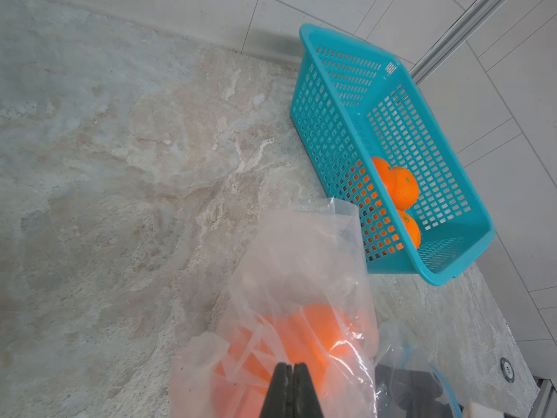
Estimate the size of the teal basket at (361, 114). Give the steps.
Physical size ≈ 34.9 cm
Edges: (306, 24), (449, 279)
Size in the image = √((449 − 306)² + (279 − 24)²) = 292 px
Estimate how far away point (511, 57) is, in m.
0.51
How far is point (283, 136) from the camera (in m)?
0.38
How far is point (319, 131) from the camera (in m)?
0.35
